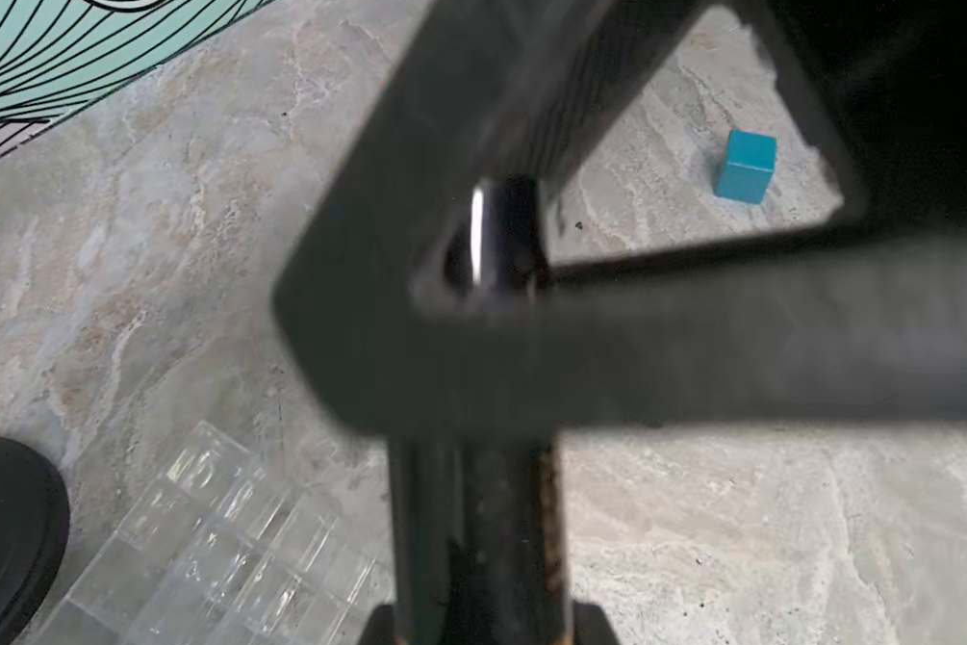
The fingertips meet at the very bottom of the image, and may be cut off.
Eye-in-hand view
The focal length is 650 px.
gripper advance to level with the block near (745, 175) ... 329mm
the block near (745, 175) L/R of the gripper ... right
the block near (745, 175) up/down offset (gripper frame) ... down: 48mm
